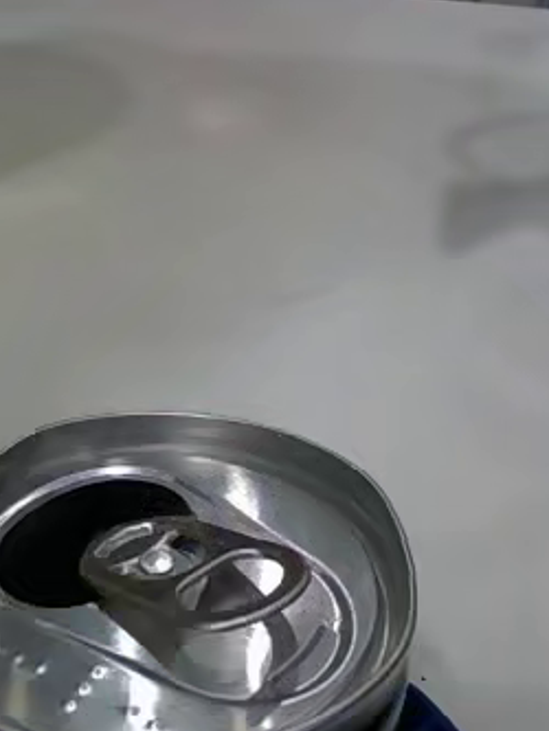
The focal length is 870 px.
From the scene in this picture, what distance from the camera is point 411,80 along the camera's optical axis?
1.787ft

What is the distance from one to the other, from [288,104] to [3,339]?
266 millimetres

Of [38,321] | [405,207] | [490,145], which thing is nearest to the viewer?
[38,321]

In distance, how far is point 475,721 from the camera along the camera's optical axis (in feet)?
0.629

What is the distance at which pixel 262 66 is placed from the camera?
1.809 ft

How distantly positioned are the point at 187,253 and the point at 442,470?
0.490 ft

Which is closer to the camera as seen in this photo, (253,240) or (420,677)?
(420,677)

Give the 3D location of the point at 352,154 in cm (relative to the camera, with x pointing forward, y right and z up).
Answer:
(44.8, 3.8, 10.6)

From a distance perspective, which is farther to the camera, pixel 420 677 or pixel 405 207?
pixel 405 207

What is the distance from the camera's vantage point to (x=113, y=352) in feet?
0.966

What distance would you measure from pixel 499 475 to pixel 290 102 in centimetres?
31.0

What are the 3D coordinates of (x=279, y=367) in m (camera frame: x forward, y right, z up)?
(0.294, 0.001, -0.001)

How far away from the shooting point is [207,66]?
54.7 centimetres

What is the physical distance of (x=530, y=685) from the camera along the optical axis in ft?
0.659

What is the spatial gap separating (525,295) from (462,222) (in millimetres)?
61

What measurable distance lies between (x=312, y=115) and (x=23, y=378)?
0.274 metres

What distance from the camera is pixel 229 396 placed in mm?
280

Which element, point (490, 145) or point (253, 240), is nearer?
point (253, 240)

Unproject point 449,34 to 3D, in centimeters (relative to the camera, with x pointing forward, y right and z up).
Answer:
(63.2, 12.0, 23.2)

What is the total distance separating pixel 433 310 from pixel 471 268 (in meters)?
0.039

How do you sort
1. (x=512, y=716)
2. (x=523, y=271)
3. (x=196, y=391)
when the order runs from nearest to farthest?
(x=512, y=716) < (x=196, y=391) < (x=523, y=271)

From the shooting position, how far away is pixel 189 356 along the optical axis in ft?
0.969

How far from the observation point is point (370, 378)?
292mm
